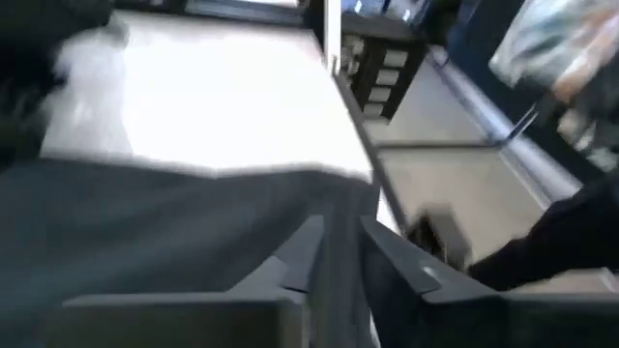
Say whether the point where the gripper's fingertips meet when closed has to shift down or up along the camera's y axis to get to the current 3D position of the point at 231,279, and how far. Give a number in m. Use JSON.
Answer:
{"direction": "down", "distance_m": 0.061}

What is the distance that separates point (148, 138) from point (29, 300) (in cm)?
16.2

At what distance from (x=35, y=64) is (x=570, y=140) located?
7.627ft

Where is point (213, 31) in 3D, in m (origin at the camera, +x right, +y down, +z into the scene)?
(-0.152, -0.224, 0.478)

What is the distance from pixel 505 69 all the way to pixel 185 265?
100.00 inches

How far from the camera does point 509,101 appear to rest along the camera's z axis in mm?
2160

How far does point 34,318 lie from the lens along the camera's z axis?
0.631ft

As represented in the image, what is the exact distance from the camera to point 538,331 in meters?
0.036

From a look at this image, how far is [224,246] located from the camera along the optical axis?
0.256m

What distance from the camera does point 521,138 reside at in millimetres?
2087

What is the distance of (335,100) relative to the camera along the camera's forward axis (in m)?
0.431

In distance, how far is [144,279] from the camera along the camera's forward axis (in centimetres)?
22.5

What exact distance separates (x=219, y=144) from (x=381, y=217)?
18.2 centimetres

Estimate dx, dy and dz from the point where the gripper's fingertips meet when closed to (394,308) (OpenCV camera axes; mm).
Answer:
(9, 11, -38)

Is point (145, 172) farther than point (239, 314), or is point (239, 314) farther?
point (145, 172)

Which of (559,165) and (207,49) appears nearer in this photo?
(207,49)

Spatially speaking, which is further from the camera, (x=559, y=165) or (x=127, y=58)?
(x=559, y=165)

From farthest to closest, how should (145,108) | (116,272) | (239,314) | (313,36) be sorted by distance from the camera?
1. (313,36)
2. (145,108)
3. (116,272)
4. (239,314)

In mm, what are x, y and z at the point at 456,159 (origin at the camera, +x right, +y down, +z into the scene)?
(860, -109, 1865)

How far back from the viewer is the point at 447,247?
24.0 cm

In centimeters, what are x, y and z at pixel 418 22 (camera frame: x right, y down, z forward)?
(20.8, -30.2, 60.8)

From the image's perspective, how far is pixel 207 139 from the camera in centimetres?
32.7

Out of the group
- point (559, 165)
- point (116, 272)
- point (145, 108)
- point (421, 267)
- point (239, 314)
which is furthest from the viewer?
point (559, 165)

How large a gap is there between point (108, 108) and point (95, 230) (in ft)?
0.482

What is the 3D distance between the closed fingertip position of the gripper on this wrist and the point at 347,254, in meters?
0.174

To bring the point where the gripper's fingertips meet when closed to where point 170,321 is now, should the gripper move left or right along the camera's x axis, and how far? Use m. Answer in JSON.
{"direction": "left", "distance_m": 0.026}

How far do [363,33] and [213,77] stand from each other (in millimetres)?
296
